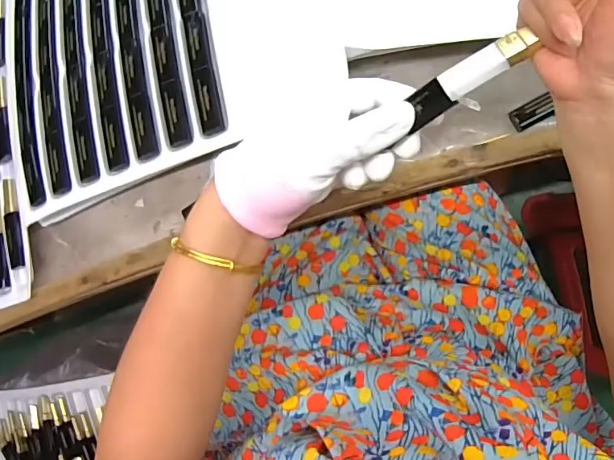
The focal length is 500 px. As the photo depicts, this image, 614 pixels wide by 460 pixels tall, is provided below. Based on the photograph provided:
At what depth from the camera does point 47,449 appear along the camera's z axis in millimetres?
607

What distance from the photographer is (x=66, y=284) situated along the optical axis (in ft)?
1.349

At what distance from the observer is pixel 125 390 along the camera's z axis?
0.299m

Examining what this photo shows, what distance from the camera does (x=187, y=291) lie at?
29.0 cm

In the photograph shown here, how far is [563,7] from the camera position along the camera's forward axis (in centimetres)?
19.7

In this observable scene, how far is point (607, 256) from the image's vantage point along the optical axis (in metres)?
0.255

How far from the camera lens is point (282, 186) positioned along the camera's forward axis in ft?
0.874
